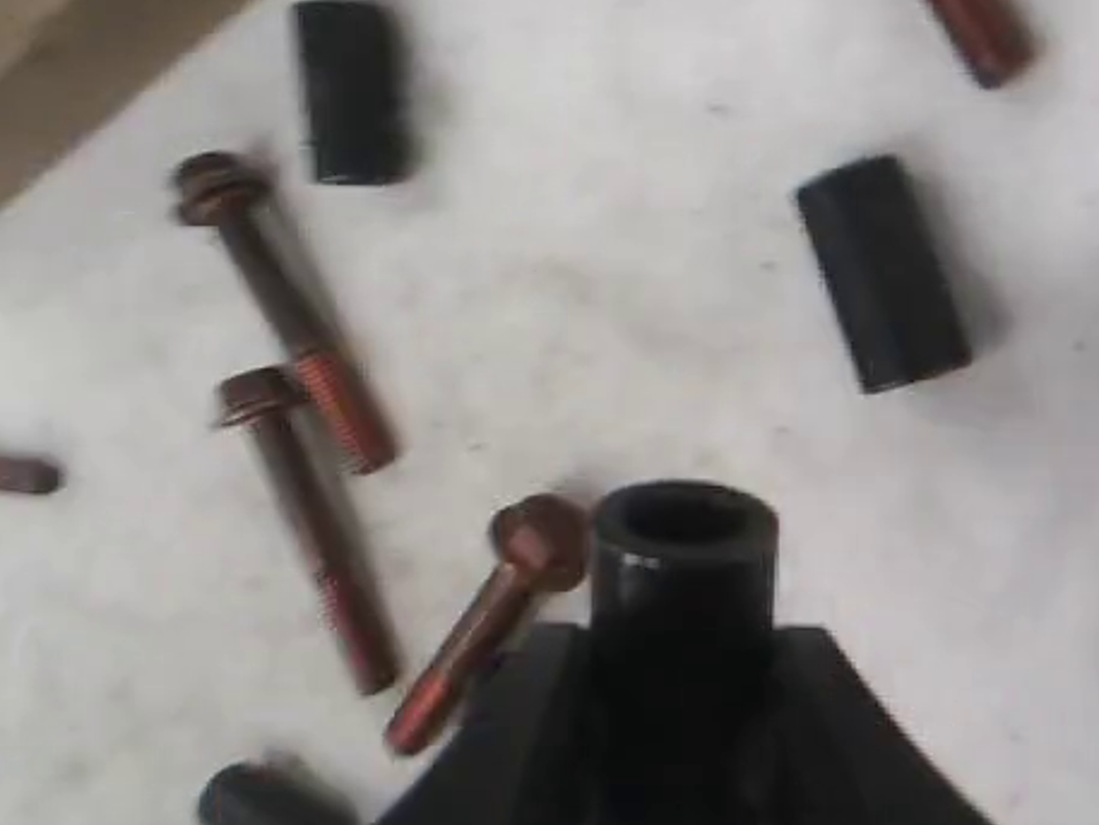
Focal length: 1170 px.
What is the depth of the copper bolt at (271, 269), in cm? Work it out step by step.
Real size ≈ 7.3 cm
Edges: (195, 157), (395, 451)
Apparent size = sqrt((395 - 195)^2 + (451 - 157)^2) = 356 px
Distance from the camera = focal length * real size / apparent size = 1170 * 7.3 / 356 = 24.0 cm
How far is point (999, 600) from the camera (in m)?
0.19
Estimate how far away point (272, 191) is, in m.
0.25
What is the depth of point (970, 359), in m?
0.18
